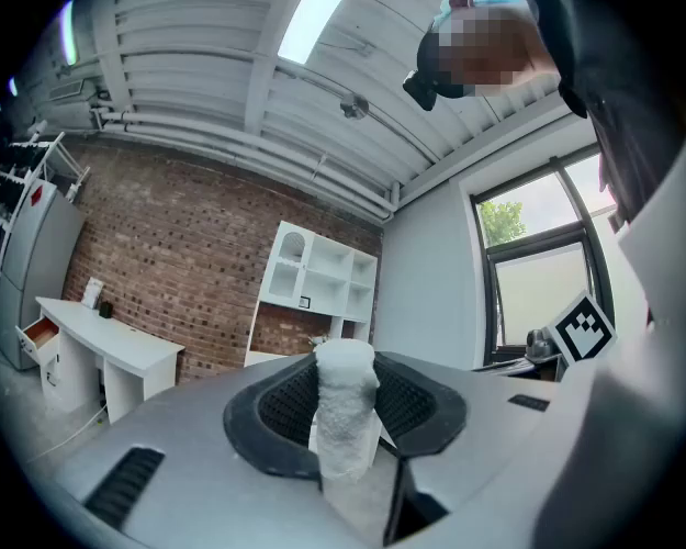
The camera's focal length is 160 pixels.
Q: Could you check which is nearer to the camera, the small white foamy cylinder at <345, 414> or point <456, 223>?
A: I'd say the small white foamy cylinder at <345, 414>.
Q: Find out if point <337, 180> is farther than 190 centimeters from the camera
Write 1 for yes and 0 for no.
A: 0
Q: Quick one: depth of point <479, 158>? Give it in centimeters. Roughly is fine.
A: Depth: 106 centimeters.
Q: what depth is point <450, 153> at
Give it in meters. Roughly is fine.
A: Maybe 1.29 meters.
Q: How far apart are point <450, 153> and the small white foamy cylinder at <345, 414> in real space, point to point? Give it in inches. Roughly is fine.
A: Best guess: 83 inches.
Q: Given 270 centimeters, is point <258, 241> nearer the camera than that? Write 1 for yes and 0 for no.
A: 1
